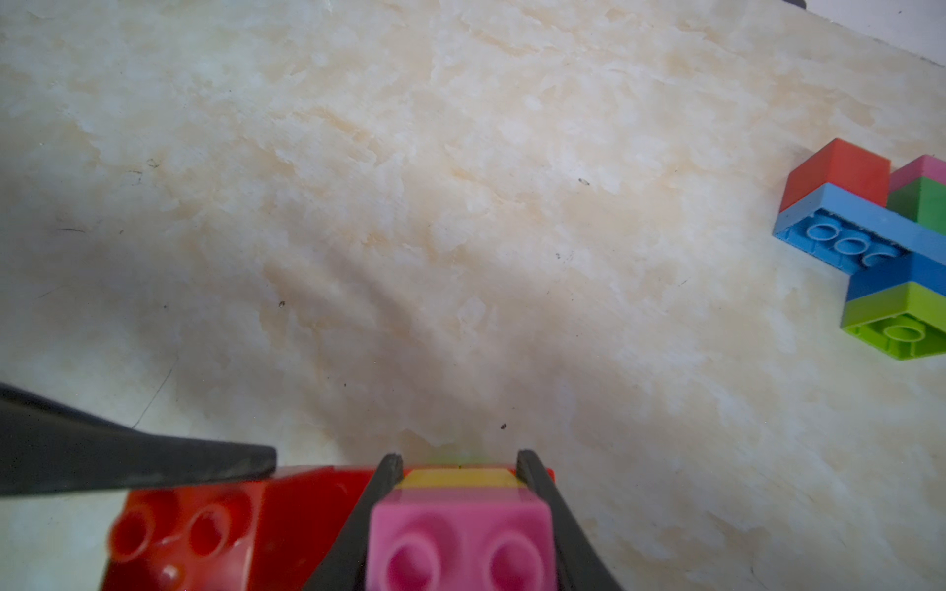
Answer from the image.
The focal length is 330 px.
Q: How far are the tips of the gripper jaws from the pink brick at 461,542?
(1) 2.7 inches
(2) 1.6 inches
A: 2
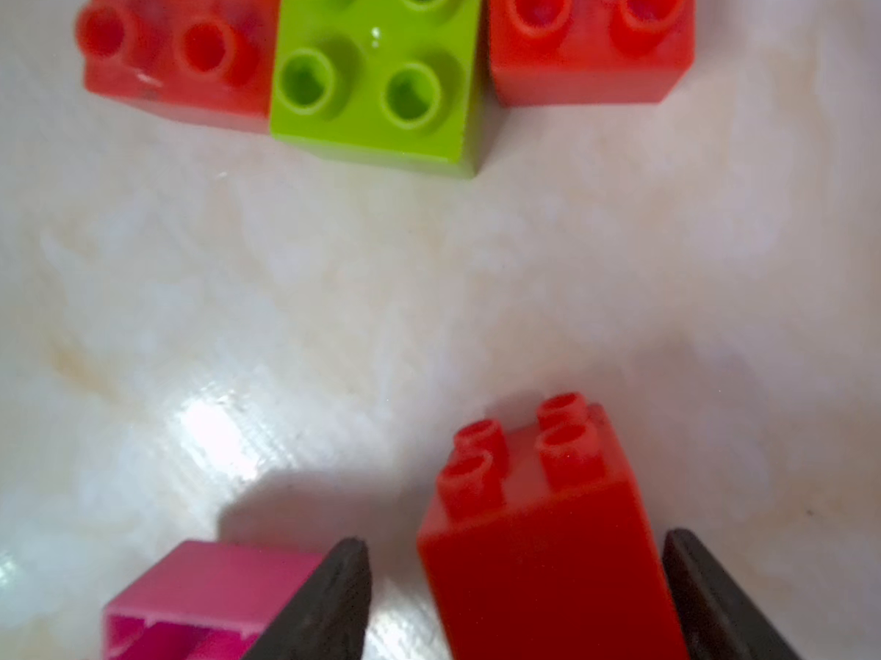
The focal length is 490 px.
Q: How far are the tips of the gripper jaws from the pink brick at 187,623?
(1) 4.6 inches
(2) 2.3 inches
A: 2
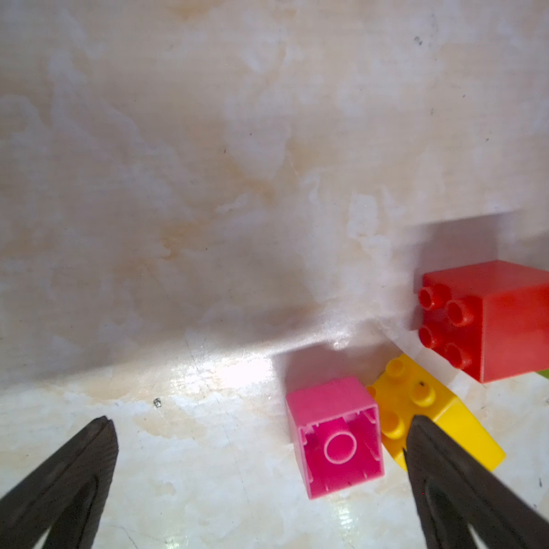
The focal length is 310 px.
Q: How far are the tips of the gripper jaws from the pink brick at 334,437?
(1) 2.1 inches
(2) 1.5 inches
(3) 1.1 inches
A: 2
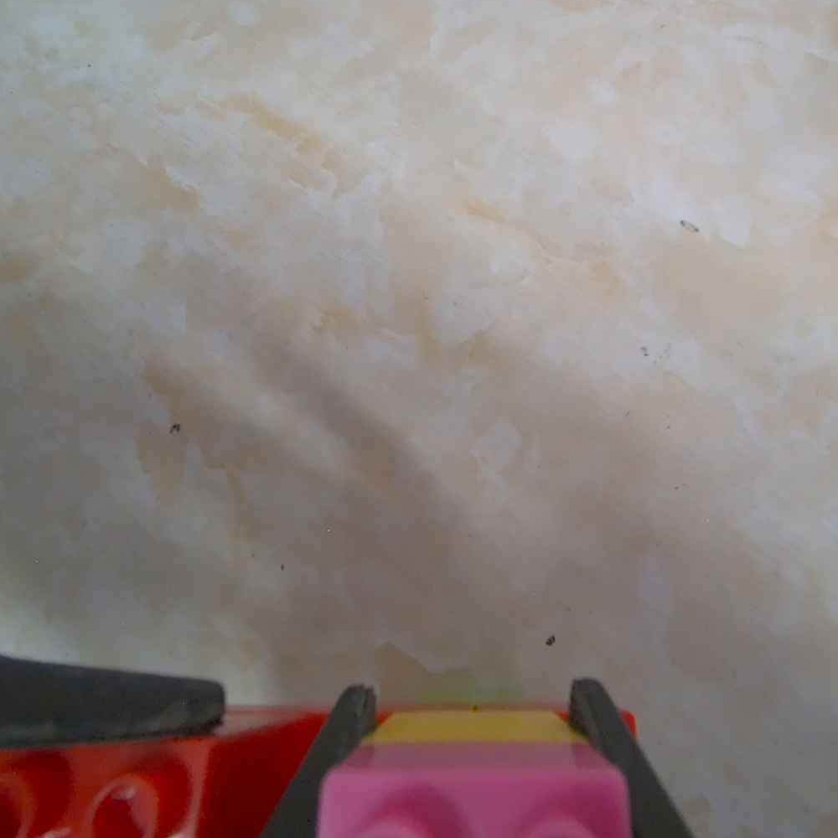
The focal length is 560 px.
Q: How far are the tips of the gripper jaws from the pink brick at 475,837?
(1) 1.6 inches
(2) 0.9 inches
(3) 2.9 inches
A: 1
